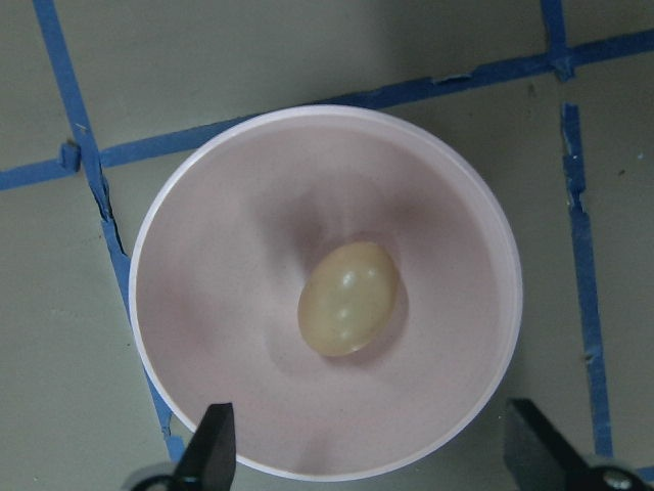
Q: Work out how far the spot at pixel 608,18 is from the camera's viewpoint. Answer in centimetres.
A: Approximately 22.5 centimetres.
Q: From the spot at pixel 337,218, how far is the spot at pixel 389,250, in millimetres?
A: Looks like 31 millimetres.
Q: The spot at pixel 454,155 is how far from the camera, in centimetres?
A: Its depth is about 16.9 centimetres.
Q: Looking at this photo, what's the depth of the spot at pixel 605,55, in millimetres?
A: 228 millimetres.
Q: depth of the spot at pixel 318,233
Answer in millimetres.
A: I'd estimate 240 millimetres.
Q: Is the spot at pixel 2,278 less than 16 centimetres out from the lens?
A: No.
